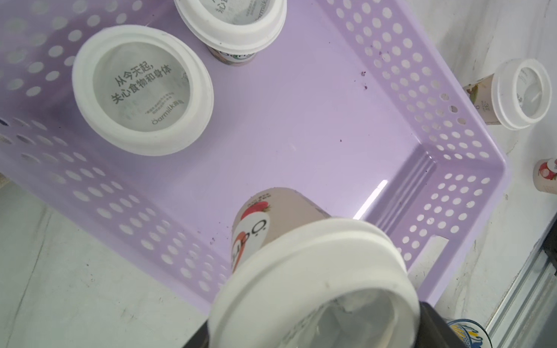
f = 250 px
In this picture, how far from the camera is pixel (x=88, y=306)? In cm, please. approx. 22.9 cm
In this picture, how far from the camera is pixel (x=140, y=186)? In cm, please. approx. 22.7 cm
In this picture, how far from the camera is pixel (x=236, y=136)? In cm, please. approx. 24.0 cm
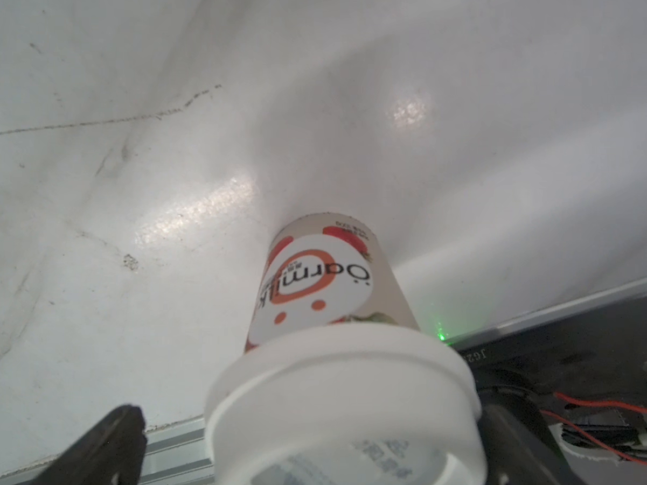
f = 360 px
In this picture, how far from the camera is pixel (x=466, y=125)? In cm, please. approx. 11.9 cm
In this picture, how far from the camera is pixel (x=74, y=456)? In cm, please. approx. 7.5 cm
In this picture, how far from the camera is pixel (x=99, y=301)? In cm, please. approx. 15.4 cm
